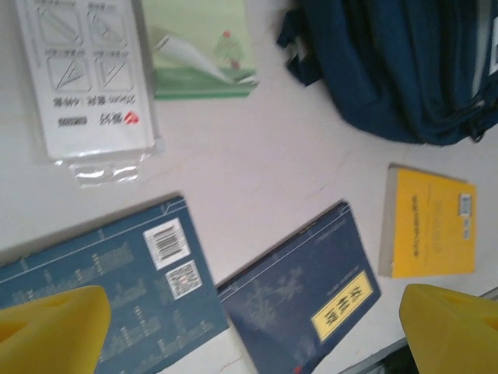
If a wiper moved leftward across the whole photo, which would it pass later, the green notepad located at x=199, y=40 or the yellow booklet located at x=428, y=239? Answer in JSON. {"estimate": "the green notepad"}
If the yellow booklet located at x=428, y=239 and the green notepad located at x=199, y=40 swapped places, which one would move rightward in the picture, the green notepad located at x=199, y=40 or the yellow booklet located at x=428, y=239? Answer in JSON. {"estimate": "the green notepad"}
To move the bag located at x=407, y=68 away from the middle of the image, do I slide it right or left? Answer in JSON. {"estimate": "right"}
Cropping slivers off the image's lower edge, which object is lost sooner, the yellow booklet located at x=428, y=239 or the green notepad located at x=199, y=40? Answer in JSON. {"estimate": "the yellow booklet"}
